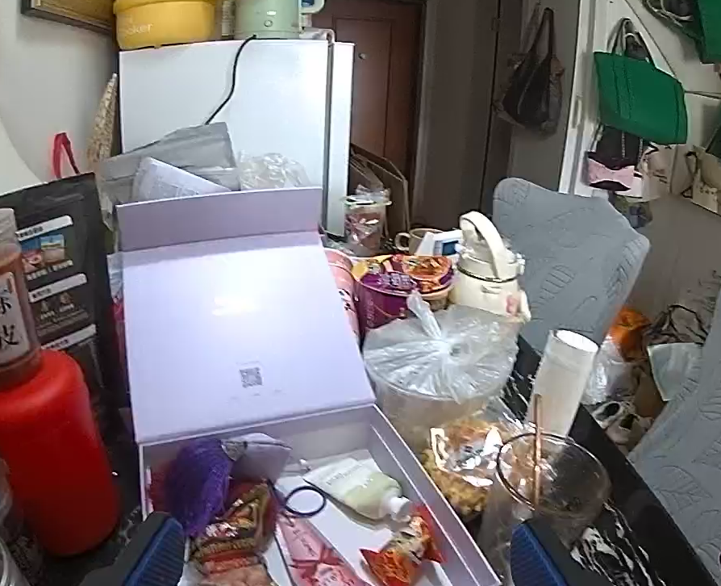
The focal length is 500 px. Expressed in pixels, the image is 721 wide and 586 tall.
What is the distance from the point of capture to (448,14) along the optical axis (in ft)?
10.84

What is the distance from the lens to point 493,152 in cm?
304.0

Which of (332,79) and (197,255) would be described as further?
(332,79)

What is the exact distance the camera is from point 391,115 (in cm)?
389.9

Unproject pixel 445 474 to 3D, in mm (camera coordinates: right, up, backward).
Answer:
(76, -156, -409)

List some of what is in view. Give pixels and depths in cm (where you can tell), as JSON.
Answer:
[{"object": "red bottle", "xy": [46, 454], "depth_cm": 28.4}, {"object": "cream tube", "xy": [360, 490], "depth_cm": 40.0}, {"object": "purple mesh pouch", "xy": [199, 478]}, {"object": "peanut packet", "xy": [235, 571], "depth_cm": 28.6}, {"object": "hair tie", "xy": [304, 504]}, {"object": "straw", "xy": [538, 446], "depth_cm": 34.8}]

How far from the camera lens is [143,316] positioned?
454mm

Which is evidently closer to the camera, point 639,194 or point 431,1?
point 639,194

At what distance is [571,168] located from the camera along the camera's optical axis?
1922 millimetres

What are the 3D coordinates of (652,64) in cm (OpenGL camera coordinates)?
(123.9, 105.0, -171.2)

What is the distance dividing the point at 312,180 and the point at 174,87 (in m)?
0.38

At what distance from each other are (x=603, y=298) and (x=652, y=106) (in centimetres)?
143.7

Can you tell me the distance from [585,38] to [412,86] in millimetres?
2248

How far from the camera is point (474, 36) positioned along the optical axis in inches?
117.75

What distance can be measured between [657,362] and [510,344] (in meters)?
1.57

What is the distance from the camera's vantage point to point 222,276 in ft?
1.66

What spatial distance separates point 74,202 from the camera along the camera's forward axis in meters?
0.38

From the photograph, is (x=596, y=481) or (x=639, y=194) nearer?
(x=596, y=481)
